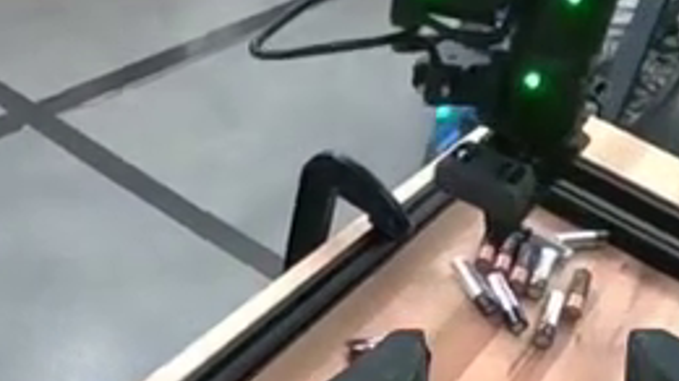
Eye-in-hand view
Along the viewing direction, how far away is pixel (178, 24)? roughly 268.3cm
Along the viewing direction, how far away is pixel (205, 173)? roughly 211.3cm
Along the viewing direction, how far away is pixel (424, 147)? roughly 235.7cm
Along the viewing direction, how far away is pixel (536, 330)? roughly 57.7cm
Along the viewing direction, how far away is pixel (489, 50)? roughly 52.5cm
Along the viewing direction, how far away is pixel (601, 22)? roughly 48.0cm
